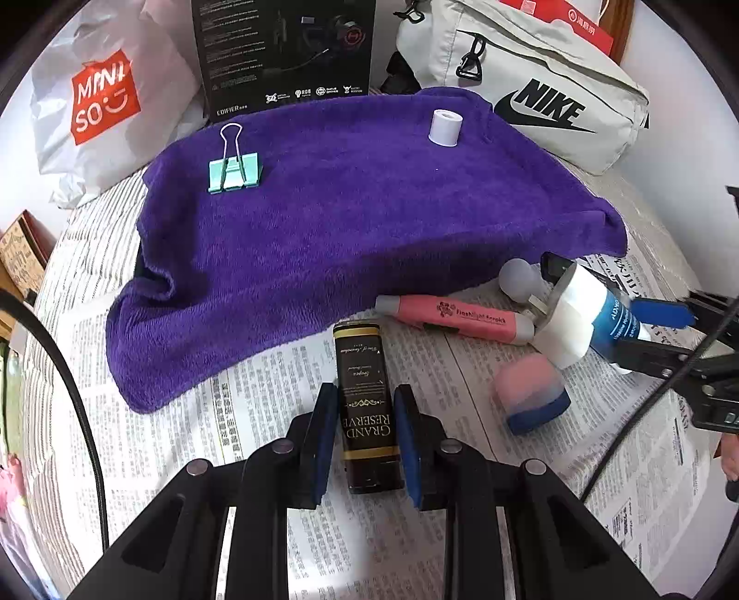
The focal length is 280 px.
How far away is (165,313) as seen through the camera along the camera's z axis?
0.112 meters

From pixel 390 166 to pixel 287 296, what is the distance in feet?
0.508

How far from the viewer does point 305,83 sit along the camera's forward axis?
25.5 cm

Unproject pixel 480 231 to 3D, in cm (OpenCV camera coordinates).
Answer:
(5.8, -4.5, 12.8)

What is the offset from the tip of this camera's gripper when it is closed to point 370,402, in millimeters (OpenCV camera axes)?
(3, -1, -15)

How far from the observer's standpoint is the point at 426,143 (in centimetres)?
22.8

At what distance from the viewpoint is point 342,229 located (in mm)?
167

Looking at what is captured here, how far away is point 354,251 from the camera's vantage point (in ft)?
0.522

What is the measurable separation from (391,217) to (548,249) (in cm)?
11.0

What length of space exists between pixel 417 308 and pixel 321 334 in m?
0.049

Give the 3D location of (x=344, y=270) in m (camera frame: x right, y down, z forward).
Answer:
(-0.008, -0.020, 0.114)

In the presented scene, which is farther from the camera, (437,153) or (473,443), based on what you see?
(437,153)

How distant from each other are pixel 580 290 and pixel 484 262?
6.2cm

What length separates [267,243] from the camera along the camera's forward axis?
0.527 ft

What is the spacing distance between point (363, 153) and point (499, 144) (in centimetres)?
15.0

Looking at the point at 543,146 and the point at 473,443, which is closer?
the point at 473,443

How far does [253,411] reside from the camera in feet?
0.398

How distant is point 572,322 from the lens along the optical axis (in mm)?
121

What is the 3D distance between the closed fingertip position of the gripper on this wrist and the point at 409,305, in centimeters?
4.7

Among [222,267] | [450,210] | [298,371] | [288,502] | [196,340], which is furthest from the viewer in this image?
[450,210]

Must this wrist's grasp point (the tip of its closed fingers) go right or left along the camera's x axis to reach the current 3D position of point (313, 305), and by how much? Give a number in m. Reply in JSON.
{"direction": "left", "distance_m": 0.022}

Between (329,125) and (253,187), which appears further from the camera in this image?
(329,125)

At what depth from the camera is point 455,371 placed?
13.5 cm

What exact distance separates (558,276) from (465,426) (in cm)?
12.4

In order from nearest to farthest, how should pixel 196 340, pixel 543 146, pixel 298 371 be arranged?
pixel 196 340 → pixel 298 371 → pixel 543 146

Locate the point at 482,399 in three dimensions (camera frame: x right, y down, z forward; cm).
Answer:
(5.8, 3.9, 12.8)

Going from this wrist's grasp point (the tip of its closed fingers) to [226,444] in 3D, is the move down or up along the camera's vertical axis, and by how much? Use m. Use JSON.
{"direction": "down", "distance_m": 0.023}
